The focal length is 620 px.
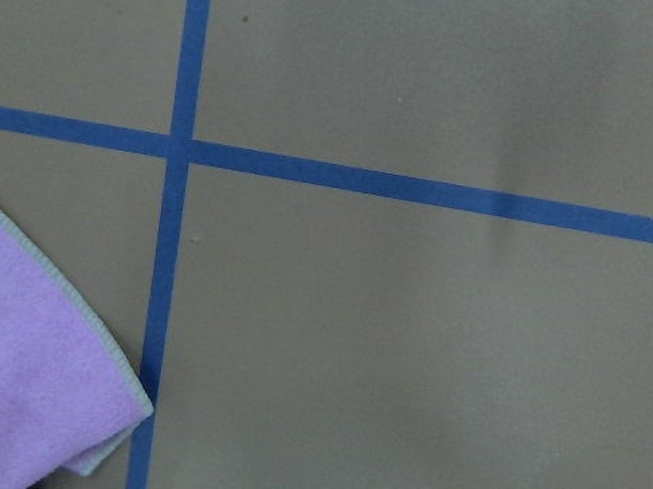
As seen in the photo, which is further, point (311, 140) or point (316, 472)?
point (316, 472)

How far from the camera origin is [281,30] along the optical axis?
10.17 inches

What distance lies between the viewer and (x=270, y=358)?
0.279 meters

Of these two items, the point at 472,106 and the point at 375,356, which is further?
the point at 375,356

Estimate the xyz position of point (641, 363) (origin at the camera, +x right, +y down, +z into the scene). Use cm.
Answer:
(13.2, 5.0, 25.7)

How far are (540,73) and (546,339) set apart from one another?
109 millimetres

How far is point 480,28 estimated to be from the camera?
247mm

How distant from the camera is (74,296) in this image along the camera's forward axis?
11.28 inches

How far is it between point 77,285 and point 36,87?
9.0 cm

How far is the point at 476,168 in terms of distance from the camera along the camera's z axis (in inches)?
10.03

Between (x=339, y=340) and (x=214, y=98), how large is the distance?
0.385 feet

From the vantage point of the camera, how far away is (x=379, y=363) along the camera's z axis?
27.2 cm

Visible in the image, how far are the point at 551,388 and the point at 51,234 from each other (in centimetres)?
23.2

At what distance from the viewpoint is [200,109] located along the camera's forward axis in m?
0.268

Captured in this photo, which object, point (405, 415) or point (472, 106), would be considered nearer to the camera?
point (472, 106)

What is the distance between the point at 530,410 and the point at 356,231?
107 millimetres

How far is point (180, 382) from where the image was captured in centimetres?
28.7

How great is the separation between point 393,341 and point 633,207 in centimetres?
11.3

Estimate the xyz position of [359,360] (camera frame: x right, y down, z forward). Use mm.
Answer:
(15, 51, 273)

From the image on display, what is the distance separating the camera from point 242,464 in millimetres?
288

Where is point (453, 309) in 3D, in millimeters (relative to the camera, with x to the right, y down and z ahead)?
(54, 28, 264)
